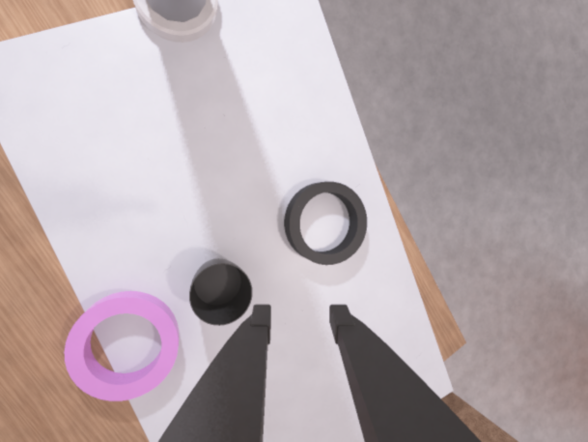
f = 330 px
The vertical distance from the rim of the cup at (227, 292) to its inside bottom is 50 millimetres.
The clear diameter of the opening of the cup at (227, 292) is 62 millimetres.
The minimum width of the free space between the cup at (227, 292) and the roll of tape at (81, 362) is 31 millimetres.
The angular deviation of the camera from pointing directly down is 18 degrees.
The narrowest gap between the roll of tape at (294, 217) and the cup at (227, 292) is 68 millimetres.
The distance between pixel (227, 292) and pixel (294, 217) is 119 millimetres.
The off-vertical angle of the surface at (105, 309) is 90 degrees.
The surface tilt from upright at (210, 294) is 90 degrees.
